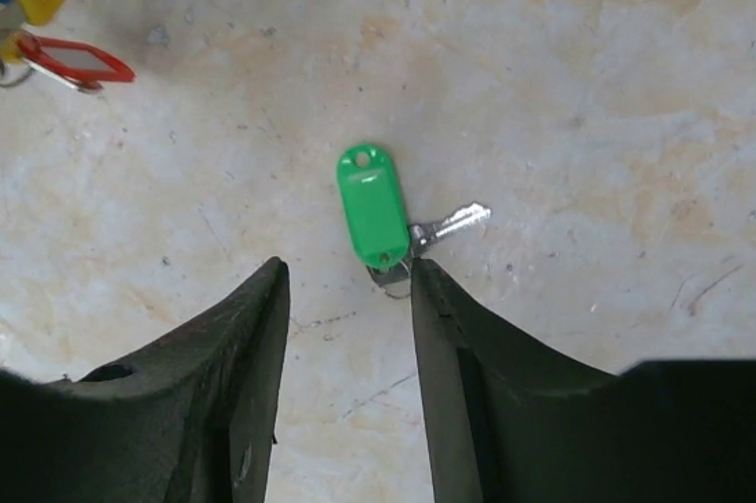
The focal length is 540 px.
**Suppose the image is rotated 180 degrees. Which of the green key at (364,170) or the red tag at (80,62) would end up nearer the bottom edge? Answer in JSON.**
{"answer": "the red tag"}

**Which is horizontally closer to the image's left edge, the green key at (364,170) or the red tag at (80,62)? Answer in JSON.**
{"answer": "the red tag"}

**To retreat from the red tag at (80,62), should a gripper at the image's centre head right or left in the picture? Answer in JSON.**
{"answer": "right"}

